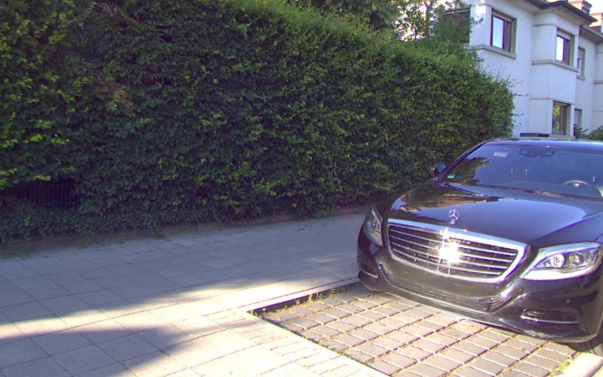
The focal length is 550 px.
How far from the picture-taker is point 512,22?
22962 mm

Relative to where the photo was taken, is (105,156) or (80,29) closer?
(80,29)

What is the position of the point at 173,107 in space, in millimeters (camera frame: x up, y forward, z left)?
(925, 6319, 1523)

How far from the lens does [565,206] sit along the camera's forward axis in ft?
14.8

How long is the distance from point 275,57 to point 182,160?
1.94 meters

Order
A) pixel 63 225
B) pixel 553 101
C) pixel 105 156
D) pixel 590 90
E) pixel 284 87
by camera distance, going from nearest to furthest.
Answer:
pixel 63 225 < pixel 105 156 < pixel 284 87 < pixel 553 101 < pixel 590 90

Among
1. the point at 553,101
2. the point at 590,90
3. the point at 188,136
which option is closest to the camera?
the point at 188,136

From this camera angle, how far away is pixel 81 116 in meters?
5.57

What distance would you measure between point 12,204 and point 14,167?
19.8 inches

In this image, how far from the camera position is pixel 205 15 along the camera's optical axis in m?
6.46

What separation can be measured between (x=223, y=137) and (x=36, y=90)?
250 centimetres

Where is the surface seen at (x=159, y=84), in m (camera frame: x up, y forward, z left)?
(1.15, 6.09, 1.64)

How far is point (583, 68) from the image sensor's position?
3004 cm

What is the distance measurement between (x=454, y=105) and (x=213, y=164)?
6356 mm

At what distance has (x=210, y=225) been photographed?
23.9 ft

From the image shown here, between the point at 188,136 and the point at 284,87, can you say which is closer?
the point at 188,136

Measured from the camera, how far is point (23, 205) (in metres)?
5.32

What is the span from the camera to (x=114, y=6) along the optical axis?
5547mm

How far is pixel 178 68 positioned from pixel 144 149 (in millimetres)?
1038

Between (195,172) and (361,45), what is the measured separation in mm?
3623

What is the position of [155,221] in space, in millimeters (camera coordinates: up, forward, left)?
(-394, 6444, 1756)

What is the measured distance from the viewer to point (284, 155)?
780 centimetres

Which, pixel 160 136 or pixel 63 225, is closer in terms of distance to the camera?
pixel 63 225
